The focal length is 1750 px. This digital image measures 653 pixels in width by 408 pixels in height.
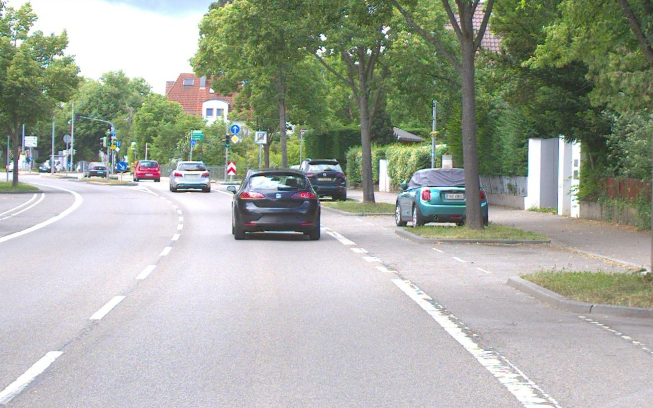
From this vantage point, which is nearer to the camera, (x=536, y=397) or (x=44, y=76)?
(x=536, y=397)

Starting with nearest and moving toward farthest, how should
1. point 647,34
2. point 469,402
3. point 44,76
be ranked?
point 469,402
point 647,34
point 44,76

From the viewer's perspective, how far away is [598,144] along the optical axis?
44420 mm

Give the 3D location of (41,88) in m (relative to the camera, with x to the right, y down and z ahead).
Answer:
(-13.00, -5.25, 79.77)

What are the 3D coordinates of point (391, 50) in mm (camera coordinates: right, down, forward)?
(2049, -4823, 55367)

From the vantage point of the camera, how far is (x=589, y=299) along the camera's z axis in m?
18.7

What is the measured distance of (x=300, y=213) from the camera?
3393cm

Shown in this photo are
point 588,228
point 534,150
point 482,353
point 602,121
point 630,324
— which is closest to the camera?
point 482,353

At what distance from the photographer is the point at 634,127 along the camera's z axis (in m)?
40.8

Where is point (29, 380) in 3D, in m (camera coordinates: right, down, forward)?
(-2.07, 1.23, 12.23)

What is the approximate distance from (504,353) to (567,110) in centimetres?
2916

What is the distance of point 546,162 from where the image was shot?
165 feet

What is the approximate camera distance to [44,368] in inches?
510

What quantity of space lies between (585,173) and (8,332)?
32.2m

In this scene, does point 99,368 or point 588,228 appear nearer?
point 99,368

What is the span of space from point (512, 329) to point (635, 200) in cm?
2483

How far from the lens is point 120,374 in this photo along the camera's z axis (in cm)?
1260

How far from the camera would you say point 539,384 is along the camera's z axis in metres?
12.4

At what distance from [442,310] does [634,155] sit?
23.7 metres

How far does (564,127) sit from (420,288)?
21.8 meters

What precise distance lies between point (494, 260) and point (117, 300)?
9.89m

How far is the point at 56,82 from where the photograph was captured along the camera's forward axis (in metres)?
79.5

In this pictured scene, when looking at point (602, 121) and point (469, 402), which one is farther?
point (602, 121)
